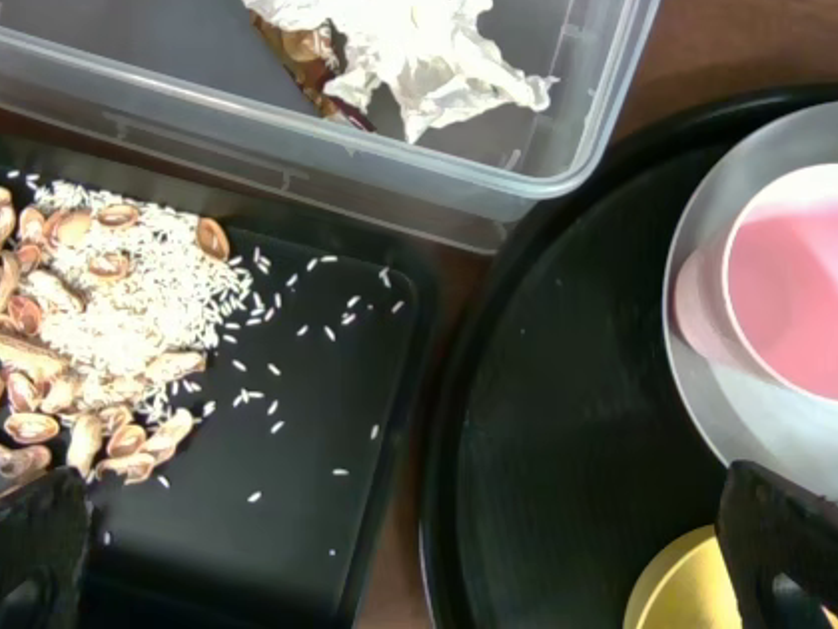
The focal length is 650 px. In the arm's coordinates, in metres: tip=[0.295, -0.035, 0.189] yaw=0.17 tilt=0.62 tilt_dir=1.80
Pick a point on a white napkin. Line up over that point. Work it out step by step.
White napkin: at (402, 10)
Going straight down, the gripper lands at: (425, 422)
Gap right in the image ≈ -0.010 m
Gap up in the image ≈ 0.168 m
Image right, in the arm's axes = (cos(yaw), sin(yaw)) = (cos(0.17), sin(0.17)) = (0.986, 0.169)
Image up, in the arm's axes = (-sin(yaw), cos(yaw)) = (-0.169, 0.986)
Move = gap right × image right + gap up × image up = -0.010 × (0.986, 0.169) + 0.168 × (-0.169, 0.986) = (-0.038, 0.164) m
New position = tip + move = (0.295, -0.035) + (-0.038, 0.164) = (0.257, 0.129) m
Distance to move = √((-0.038)² + 0.164²) = 0.168 m
Already lined up (within 0.02 m)? 0.168 ≥ 0.02, so no
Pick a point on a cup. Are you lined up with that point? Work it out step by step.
Cup: at (829, 288)
Going straight down, the gripper lands at: (425, 422)
Gap right in the image ≈ 0.160 m
Gap up in the image ≈ 0.054 m
Image right, in the arm's axes = (cos(yaw), sin(yaw)) = (cos(0.17), sin(0.17)) = (0.986, 0.169)
Image up, in the arm's axes = (-sin(yaw), cos(yaw)) = (-0.169, 0.986)
Move = gap right × image right + gap up × image up = 0.160 × (0.986, 0.169) + 0.054 × (-0.169, 0.986) = (0.149, 0.080) m
New position = tip + move = (0.295, -0.035) + (0.149, 0.080) = (0.444, 0.045) m
Distance to move = √(0.149² + 0.080²) = 0.169 m
Lined up (within 0.02 m)? 0.169 ≥ 0.02, so no
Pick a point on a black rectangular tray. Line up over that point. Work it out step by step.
Black rectangular tray: at (220, 560)
Going straight down, the gripper lands at: (425, 422)
Gap right in the image ≈ -0.089 m
Gap up in the image ≈ -0.061 m
Image right, in the arm's axes = (cos(yaw), sin(yaw)) = (cos(0.17), sin(0.17)) = (0.986, 0.169)
Image up, in the arm's axes = (-sin(yaw), cos(yaw)) = (-0.169, 0.986)
Move = gap right × image right + gap up × image up = -0.089 × (0.986, 0.169) + (-0.061) × (-0.169, 0.986) = (-0.077, -0.075) m
New position = tip + move = (0.295, -0.035) + (-0.077, -0.075) = (0.218, -0.110) m
Distance to move = √((-0.077)² + (-0.075)²) = 0.107 m
Already lined up (within 0.02 m)? 0.107 ≥ 0.02, so no
